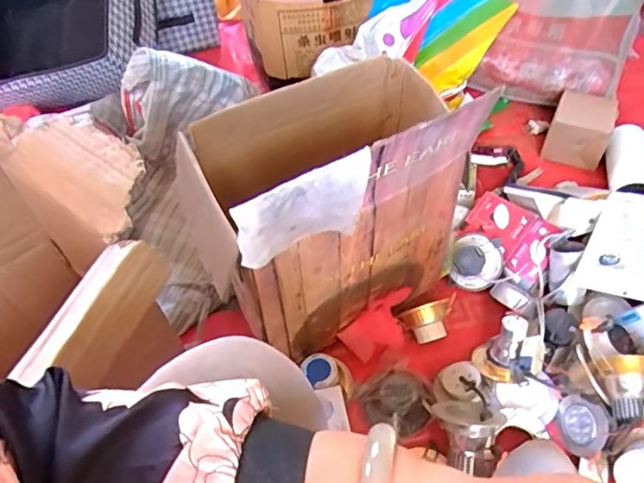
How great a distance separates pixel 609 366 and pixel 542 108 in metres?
0.658

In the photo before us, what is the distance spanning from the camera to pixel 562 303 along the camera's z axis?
0.879m

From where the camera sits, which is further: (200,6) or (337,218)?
(200,6)

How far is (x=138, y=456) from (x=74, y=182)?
381mm

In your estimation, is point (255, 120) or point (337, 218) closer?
point (337, 218)

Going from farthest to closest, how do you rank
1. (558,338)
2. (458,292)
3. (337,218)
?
(458,292)
(558,338)
(337,218)

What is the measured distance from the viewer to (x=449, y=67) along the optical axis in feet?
3.950

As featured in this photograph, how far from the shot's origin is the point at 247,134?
0.785m

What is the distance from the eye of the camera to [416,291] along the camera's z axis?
86.8cm

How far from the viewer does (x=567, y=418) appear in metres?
0.782

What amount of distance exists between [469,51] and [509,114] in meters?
0.173

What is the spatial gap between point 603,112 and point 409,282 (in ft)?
1.977

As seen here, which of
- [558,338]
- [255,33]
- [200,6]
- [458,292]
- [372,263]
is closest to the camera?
[372,263]

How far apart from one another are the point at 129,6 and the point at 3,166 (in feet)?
2.367

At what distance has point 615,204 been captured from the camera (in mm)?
895

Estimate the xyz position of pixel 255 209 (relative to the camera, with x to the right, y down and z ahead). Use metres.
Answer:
(-0.059, -0.029, 0.478)

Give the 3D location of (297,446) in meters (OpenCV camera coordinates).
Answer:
(-0.012, 0.101, 0.267)

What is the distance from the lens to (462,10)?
116.6 cm

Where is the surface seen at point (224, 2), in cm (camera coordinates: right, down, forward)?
(-27.9, -68.7, 155.3)

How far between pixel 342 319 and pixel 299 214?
0.322m

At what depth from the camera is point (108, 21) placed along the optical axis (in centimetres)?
107.8

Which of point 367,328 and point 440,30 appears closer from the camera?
point 367,328

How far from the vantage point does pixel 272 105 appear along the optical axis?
2.489ft
